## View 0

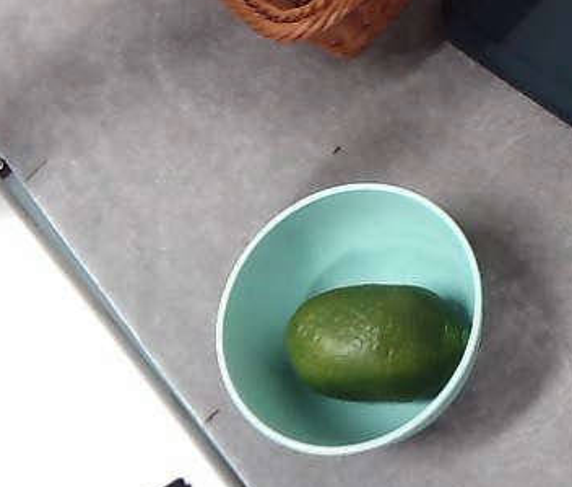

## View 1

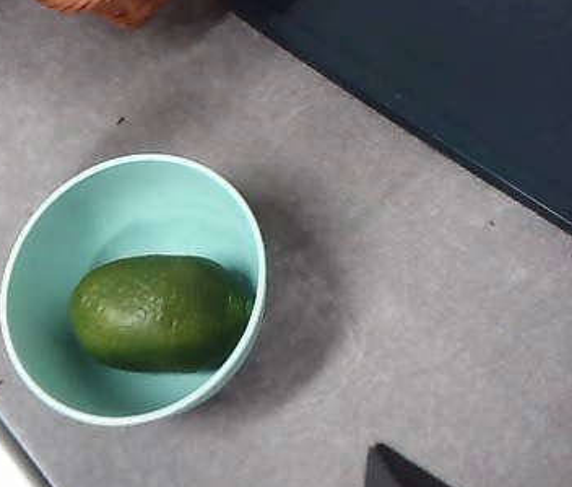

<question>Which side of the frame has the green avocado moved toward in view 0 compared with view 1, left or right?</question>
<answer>right</answer>
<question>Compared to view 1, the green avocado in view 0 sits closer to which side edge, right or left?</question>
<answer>right</answer>
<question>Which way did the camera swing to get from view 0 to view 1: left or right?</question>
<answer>right</answer>
